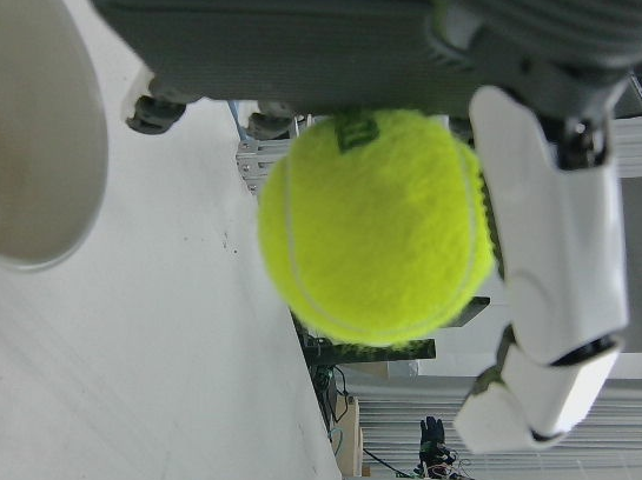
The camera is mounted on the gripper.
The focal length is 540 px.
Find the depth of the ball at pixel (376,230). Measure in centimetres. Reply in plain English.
It's 11.1cm away.
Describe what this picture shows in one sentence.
A robotic hand with white and dark parts holds a bright yellow-green tennis ball near a white surface, with a pale rounded object at the left and cables and equipment in the background.
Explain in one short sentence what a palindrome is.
A palindrome is a word or phrase that reads the same forwards and backwards.
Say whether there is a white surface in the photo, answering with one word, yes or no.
Yes
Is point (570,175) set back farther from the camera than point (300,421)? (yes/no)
No.
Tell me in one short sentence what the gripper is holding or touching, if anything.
The gripper is holding a yellow-green tennis ball.
